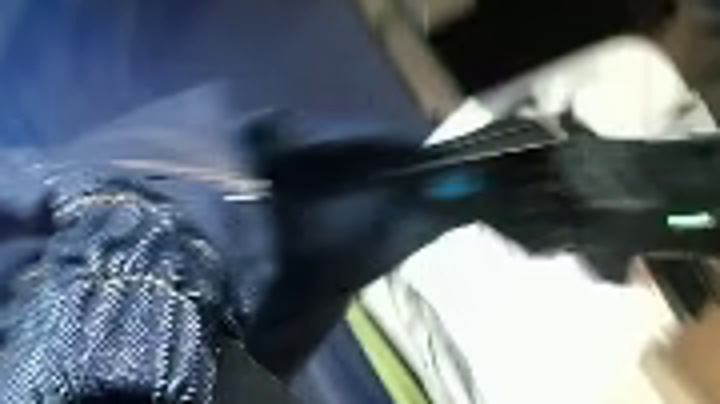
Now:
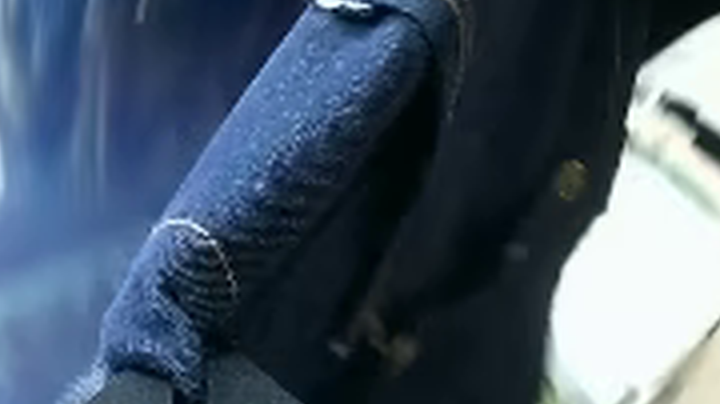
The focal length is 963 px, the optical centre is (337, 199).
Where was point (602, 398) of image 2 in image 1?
out of view
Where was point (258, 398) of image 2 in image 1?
on the gripper
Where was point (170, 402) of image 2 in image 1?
on the gripper
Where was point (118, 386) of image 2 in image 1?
on the gripper
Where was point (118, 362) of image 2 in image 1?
on the gripper
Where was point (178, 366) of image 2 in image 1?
on the gripper
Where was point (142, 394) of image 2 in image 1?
on the gripper
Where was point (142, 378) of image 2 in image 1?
on the gripper
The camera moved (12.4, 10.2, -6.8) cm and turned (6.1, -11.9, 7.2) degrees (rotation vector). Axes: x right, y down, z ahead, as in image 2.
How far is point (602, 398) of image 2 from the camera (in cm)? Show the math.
In image 1: out of view, so can't triangulate
Depth by eye: about 74.4 cm
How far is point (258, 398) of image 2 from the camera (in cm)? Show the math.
In image 1: it moves with the camera, so can't triangulate
Depth by eye: about 13.2 cm
